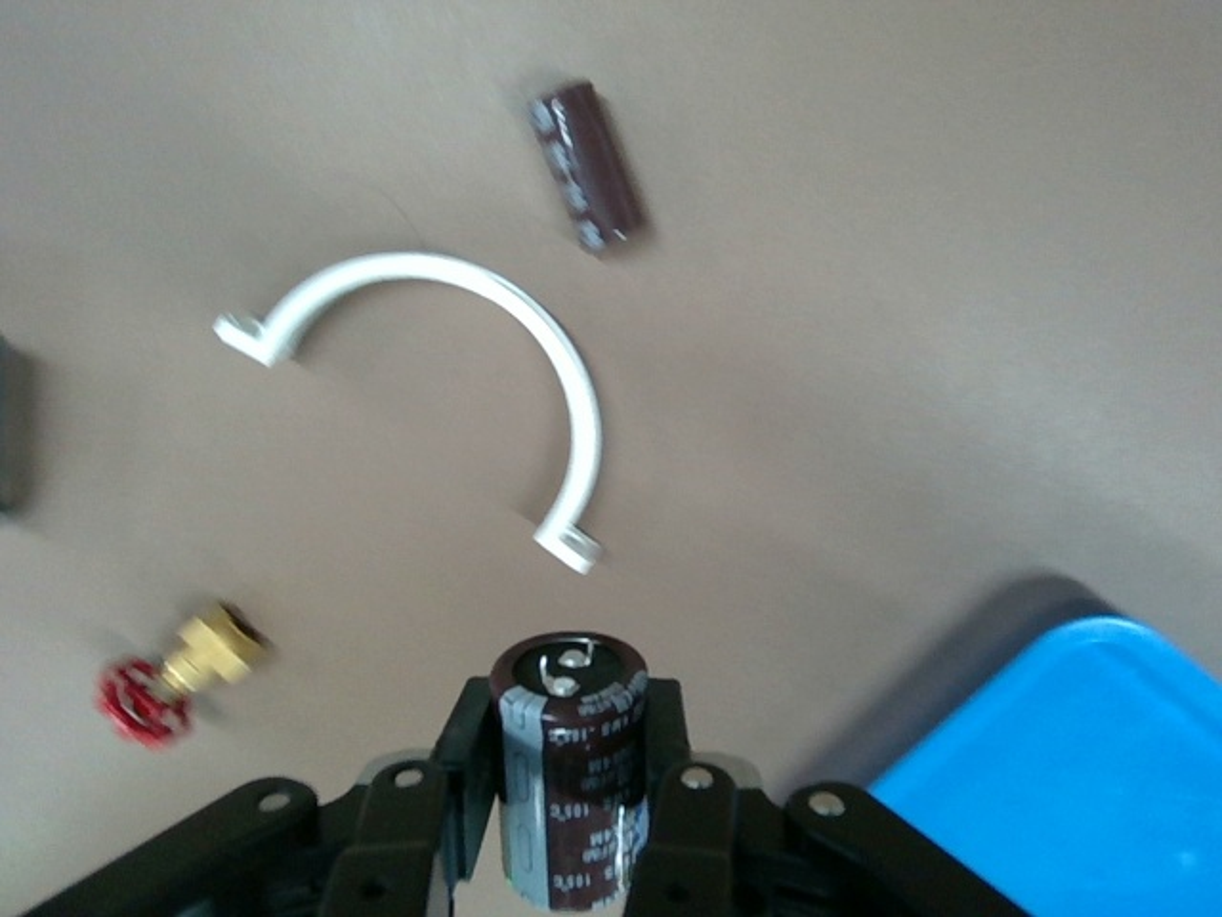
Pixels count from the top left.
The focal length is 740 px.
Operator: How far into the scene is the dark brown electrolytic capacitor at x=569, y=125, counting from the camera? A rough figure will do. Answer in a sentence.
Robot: Along the camera's viewing axis, the dark brown electrolytic capacitor at x=569, y=125 is 29 cm out.
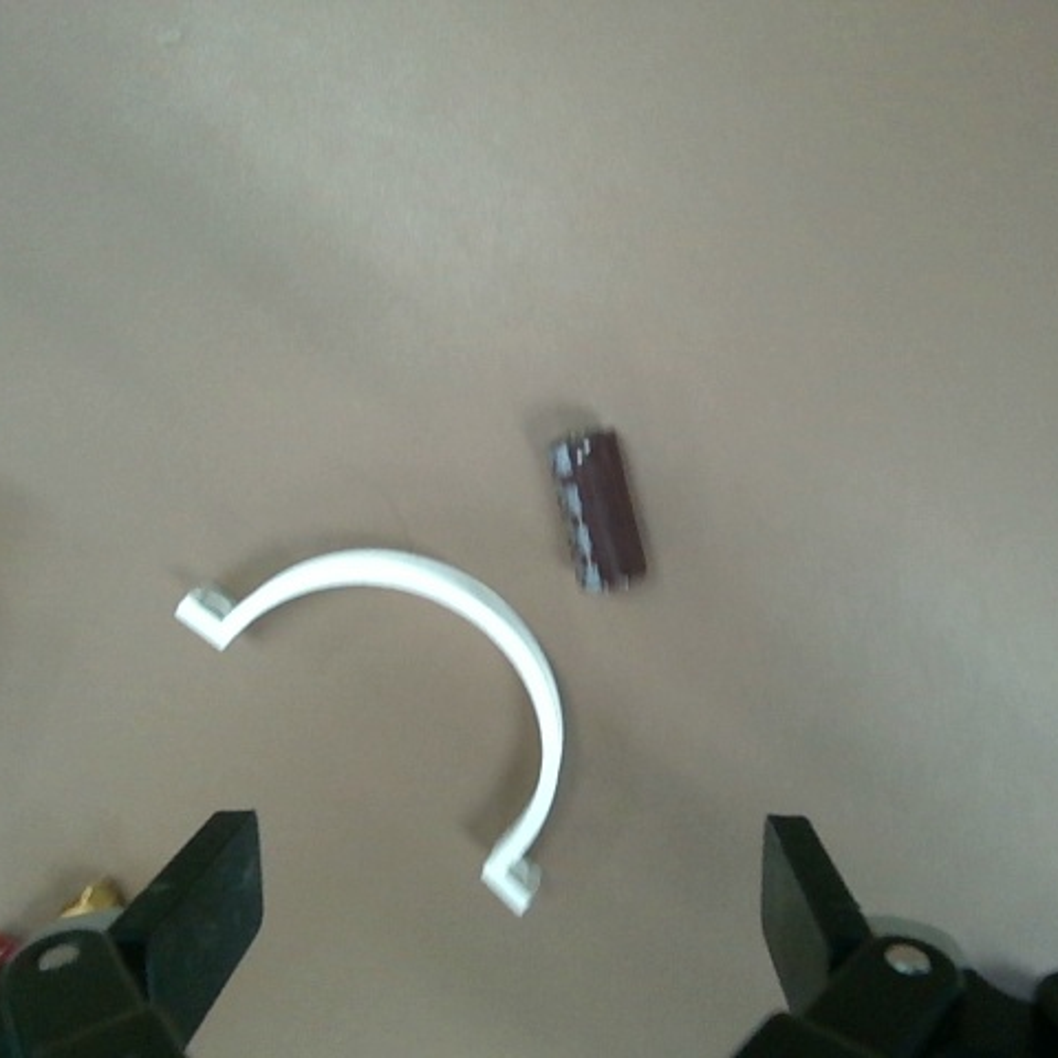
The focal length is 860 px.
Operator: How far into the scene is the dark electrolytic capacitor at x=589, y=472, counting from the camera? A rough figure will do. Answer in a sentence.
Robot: Along the camera's viewing axis, the dark electrolytic capacitor at x=589, y=472 is 33 cm out.
